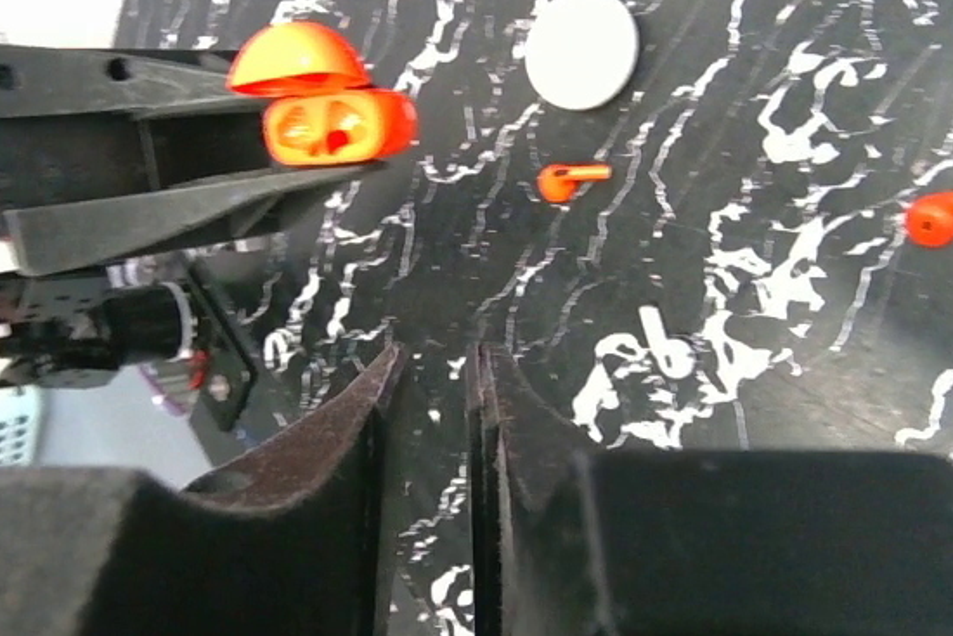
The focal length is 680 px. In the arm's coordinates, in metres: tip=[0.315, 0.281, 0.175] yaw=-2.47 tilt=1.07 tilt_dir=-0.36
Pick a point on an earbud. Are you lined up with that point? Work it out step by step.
Earbud: pixel (934, 219)
Where the gripper would land if lowered vertically: (721, 315)
Offset right in the picture ~ 0.072 m
Offset up in the picture ~ 0.035 m
Picture right, in the arm's axes = (cos(yaw), sin(yaw)) = (cos(-2.47), sin(-2.47)) = (-0.783, -0.622)
Picture up, in the arm's axes = (-sin(yaw), cos(yaw)) = (0.622, -0.783)
Move = offset right * picture right + offset up * picture up = 0.072 * (-0.783, -0.622) + 0.035 * (0.622, -0.783) = (-0.035, -0.072) m
Goal = tip + move = (0.315, 0.281) + (-0.035, -0.072) = (0.280, 0.209) m
Length of the move = sqrt((-0.035)**2 + (-0.072)**2) = 0.080 m
Lined up (within 0.02 m)? 0.080 >= 0.02, so no
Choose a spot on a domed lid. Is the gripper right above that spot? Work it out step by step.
Domed lid: pixel (298, 56)
Where the gripper would land if lowered vertically: (721, 315)
Offset right in the picture ~ -0.054 m
Offset up in the picture ~ 0.076 m
Picture right, in the arm's axes = (cos(yaw), sin(yaw)) = (cos(-2.47), sin(-2.47)) = (-0.783, -0.622)
Picture up, in the arm's axes = (-sin(yaw), cos(yaw)) = (0.622, -0.783)
Move = offset right * picture right + offset up * picture up = -0.054 * (-0.783, -0.622) + 0.076 * (0.622, -0.783) = (0.090, -0.026) m
Goal = tip + move = (0.315, 0.281) + (0.090, -0.026) = (0.405, 0.255) m
Length of the move = sqrt(0.090**2 + (-0.026)**2) = 0.094 m
Lined up (within 0.02 m)? 0.094 >= 0.02, so no
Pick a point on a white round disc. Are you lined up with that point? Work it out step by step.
White round disc: pixel (584, 42)
Where the gripper would land if lowered vertically: (721, 315)
Offset right in the picture ~ -0.053 m
Offset up in the picture ~ 0.114 m
Picture right, in the arm's axes = (cos(yaw), sin(yaw)) = (cos(-2.47), sin(-2.47)) = (-0.783, -0.622)
Picture up, in the arm's axes = (-sin(yaw), cos(yaw)) = (0.622, -0.783)
Move = offset right * picture right + offset up * picture up = -0.053 * (-0.783, -0.622) + 0.114 * (0.622, -0.783) = (0.112, -0.056) m
Goal = tip + move = (0.315, 0.281) + (0.112, -0.056) = (0.427, 0.225) m
Length of the move = sqrt(0.112**2 + (-0.056)**2) = 0.125 m
Lined up (within 0.02 m)? 0.125 >= 0.02, so no
